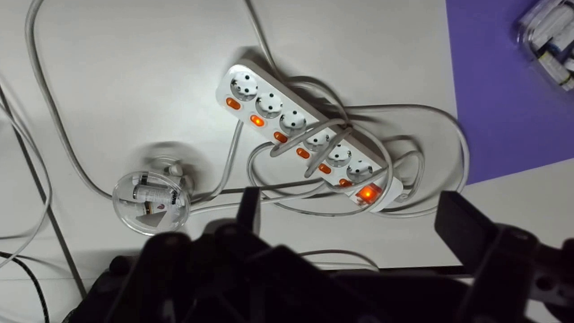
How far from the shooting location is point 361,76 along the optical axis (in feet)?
1.644

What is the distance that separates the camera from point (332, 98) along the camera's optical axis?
1.637 ft

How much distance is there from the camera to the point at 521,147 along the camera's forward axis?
1.789 feet

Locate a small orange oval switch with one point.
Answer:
[256,120]

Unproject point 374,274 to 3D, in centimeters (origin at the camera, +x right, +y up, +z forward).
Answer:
(2.5, -3.3, 9.7)

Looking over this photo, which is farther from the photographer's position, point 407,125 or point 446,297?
point 407,125

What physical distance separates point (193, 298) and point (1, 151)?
25.00 inches

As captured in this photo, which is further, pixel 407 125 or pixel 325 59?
pixel 407 125

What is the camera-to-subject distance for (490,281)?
0.085 m

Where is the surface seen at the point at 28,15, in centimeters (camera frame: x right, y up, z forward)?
(-36.6, 20.8, 46.4)

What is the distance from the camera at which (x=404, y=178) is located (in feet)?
1.869

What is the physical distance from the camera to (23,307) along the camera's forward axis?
0.705 metres

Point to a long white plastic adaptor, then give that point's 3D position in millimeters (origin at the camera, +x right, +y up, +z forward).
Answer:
[293,122], at (8, 61, 491)

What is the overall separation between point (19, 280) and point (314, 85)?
0.713 metres

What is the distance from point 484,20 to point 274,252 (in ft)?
1.678

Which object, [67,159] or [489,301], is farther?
[67,159]

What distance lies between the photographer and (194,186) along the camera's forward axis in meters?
0.581

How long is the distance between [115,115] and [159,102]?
76 millimetres

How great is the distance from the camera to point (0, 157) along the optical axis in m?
0.559
